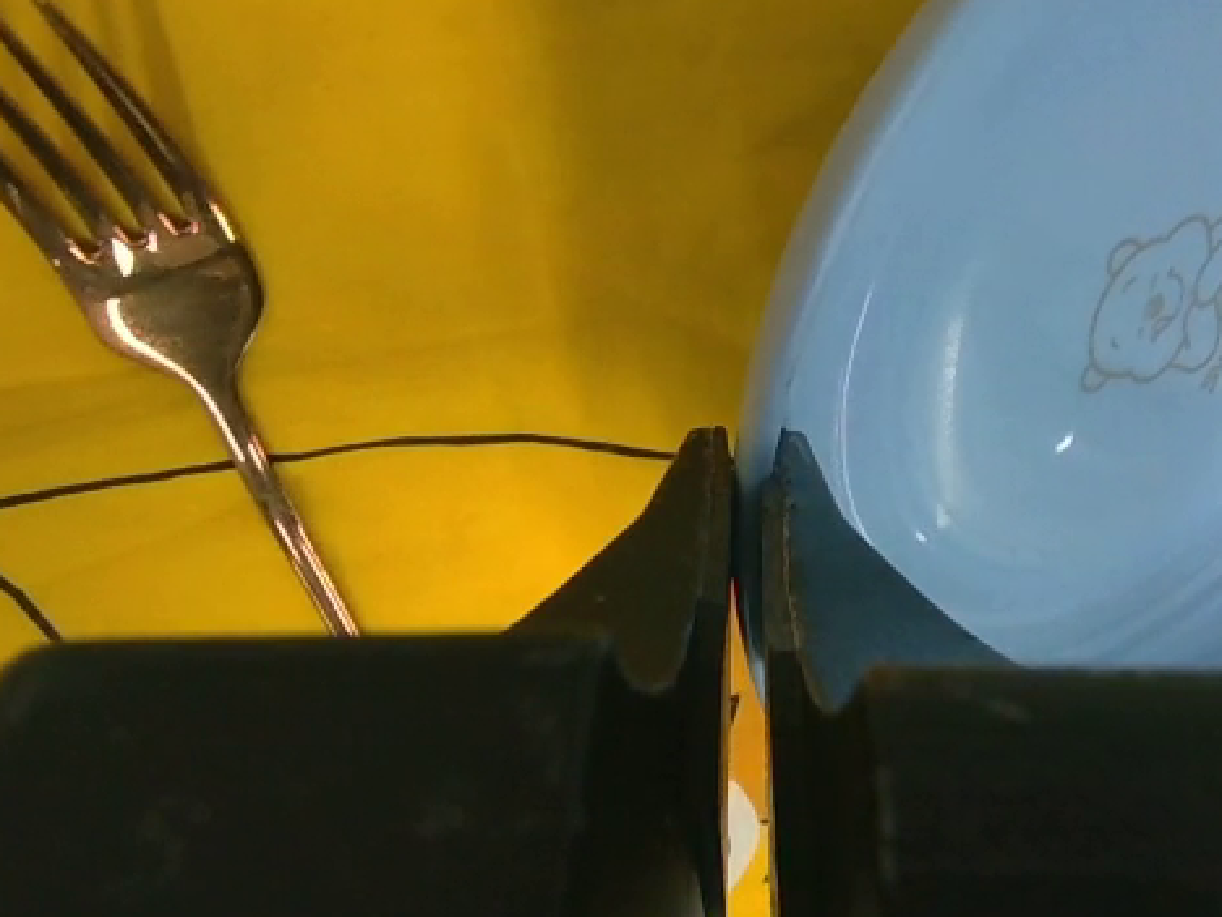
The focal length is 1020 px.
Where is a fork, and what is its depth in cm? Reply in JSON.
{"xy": [163, 280], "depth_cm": 14.2}
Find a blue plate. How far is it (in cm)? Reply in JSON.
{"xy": [1165, 312], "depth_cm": 18.3}
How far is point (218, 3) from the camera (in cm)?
12.9
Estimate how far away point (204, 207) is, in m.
0.140
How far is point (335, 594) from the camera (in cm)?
17.7
